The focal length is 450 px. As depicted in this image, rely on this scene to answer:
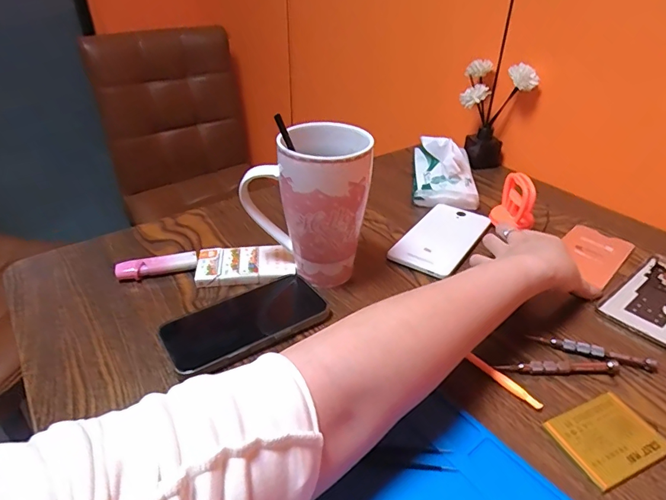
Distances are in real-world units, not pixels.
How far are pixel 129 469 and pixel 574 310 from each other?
435 mm

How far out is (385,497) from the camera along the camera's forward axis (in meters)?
0.29

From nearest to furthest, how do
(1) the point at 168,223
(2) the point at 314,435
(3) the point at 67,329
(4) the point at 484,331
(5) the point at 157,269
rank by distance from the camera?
(2) the point at 314,435 → (4) the point at 484,331 → (3) the point at 67,329 → (5) the point at 157,269 → (1) the point at 168,223

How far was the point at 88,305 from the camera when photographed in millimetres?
445

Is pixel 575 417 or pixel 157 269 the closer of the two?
pixel 575 417

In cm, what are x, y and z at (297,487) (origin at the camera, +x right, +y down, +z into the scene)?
(-1.7, 11.3, 21.2)

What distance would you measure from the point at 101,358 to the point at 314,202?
23.0 cm

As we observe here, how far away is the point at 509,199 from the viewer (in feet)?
1.90

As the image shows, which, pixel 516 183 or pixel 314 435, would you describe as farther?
pixel 516 183

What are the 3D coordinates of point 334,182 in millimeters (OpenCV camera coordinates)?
(1, -59, 391)

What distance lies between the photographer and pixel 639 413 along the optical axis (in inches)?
13.92

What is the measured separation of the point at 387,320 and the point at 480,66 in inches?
22.14

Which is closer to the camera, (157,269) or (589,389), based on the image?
(589,389)

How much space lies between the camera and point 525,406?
1.157 ft

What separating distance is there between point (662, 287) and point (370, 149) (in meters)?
0.36

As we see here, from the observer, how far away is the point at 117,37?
1206 millimetres

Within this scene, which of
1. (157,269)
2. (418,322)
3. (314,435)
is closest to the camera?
(314,435)

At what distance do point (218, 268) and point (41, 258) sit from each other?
0.21 meters

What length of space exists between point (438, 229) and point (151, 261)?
1.115 ft

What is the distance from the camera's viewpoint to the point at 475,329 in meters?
0.32

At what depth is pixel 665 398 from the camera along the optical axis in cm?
36.8

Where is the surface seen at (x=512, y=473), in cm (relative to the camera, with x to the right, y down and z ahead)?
(12.3, 15.3, 30.6)

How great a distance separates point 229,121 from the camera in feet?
4.87
